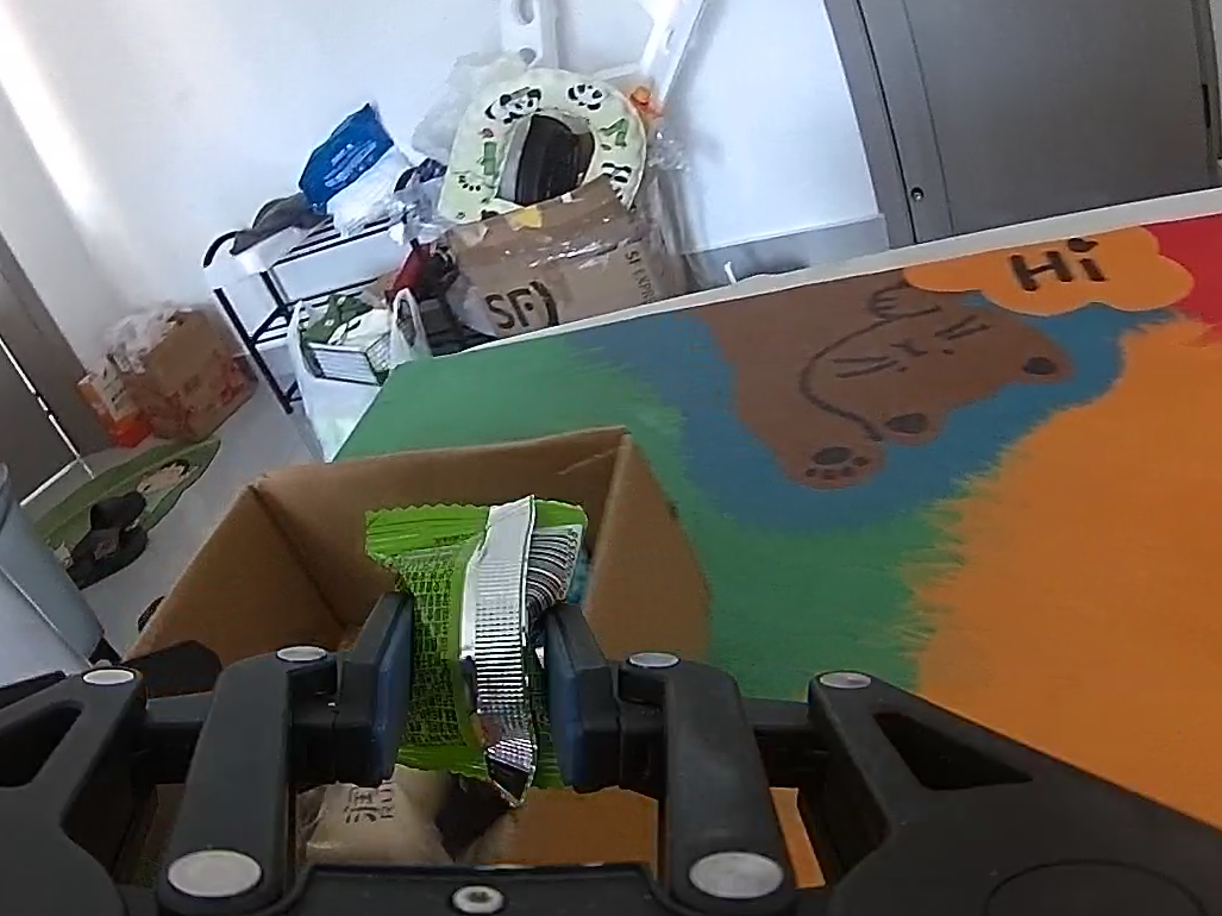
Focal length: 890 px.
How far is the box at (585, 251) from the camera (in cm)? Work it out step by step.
Real size: about 39.7 cm
Edges: (469, 285), (656, 231)
Apparent size = sqrt((656 - 469)^2 + (285 - 231)^2) = 195 px
Distance from the camera = focal length * real size / apparent size = 890 * 39.7 / 195 = 181.2 cm
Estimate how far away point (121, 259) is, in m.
2.535
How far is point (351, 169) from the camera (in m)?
2.009
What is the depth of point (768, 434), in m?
0.395
